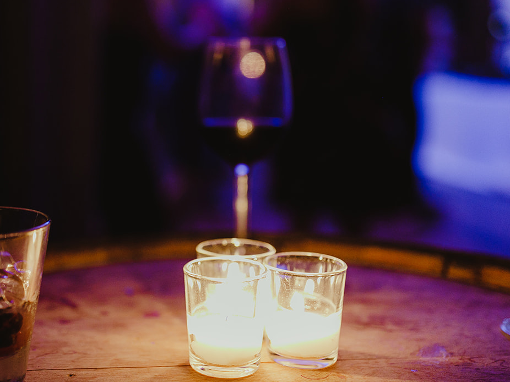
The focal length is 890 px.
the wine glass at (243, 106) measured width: 3.2 inches
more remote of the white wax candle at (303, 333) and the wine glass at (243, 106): the wine glass
